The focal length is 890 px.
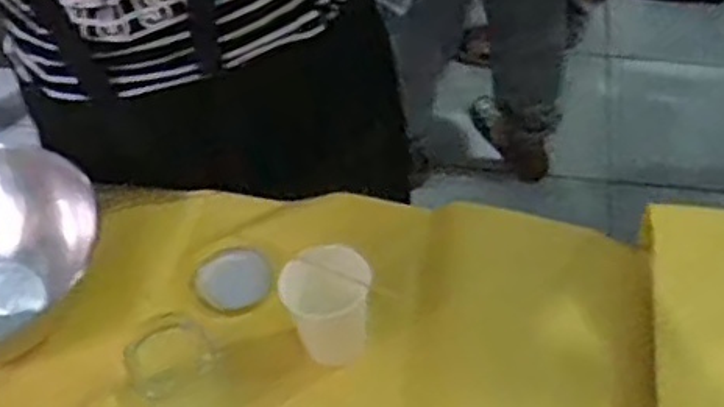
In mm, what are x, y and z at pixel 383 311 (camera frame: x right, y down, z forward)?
(19, 95, 787)

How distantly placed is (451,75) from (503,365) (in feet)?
3.434

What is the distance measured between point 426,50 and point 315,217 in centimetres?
73.1

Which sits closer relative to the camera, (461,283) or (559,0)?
(461,283)

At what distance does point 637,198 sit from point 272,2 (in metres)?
0.979

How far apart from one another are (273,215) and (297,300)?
13.4 centimetres

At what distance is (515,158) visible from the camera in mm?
1772

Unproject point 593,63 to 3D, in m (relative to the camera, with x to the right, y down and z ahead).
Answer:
(0.458, -0.277, 1.760)

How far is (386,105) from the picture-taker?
3.241 ft

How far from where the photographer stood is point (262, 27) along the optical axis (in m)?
0.777

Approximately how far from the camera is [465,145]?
5.888ft

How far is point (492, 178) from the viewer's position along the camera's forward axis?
1.804 meters

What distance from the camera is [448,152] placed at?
181.1cm

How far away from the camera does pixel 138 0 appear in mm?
737

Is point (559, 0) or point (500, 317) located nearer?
point (500, 317)

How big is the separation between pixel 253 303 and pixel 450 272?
178 millimetres

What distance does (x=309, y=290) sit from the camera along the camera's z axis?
0.723 m

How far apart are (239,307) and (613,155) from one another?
3.880ft

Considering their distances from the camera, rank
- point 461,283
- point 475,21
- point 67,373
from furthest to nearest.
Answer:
point 475,21 → point 461,283 → point 67,373

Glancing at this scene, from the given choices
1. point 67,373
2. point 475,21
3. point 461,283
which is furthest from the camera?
point 475,21

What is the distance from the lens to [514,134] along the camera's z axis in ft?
5.761

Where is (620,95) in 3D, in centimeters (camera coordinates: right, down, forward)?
(52.4, -21.8, 180.9)

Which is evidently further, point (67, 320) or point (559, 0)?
point (559, 0)
